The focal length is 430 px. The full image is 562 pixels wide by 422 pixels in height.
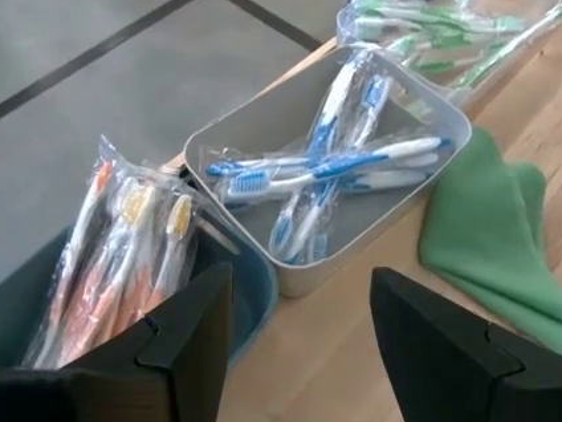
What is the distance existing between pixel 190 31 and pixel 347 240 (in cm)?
176.9

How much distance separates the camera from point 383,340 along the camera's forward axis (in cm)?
9.6

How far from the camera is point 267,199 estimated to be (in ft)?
1.063

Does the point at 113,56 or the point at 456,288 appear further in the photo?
the point at 113,56

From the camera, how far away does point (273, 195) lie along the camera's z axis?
0.322 metres

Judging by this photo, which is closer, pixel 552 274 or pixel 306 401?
pixel 306 401

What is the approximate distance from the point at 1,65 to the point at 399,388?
212.6 centimetres

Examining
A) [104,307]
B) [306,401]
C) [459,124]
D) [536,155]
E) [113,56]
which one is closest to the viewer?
[104,307]

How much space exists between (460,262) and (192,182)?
0.224 meters

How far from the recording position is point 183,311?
78 millimetres

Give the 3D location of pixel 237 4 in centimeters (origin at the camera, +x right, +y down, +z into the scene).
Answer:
(-19.9, -94.3, 196.2)

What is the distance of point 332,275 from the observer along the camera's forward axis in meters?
0.359

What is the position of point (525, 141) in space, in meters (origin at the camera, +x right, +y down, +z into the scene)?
(0.244, -0.070, 0.438)

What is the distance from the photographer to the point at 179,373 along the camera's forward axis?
0.063m

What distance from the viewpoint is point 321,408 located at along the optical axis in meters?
0.307

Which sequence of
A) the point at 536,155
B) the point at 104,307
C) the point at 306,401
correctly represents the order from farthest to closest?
the point at 536,155 → the point at 306,401 → the point at 104,307

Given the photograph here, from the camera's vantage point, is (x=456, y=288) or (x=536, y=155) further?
(x=536, y=155)

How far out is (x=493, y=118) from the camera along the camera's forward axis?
0.453 meters

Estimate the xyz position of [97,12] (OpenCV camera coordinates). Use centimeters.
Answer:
(-83.9, -90.4, 192.5)

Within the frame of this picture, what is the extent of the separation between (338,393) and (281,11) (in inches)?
75.82

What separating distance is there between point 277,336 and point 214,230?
9.9cm

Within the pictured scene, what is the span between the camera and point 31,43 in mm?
1807
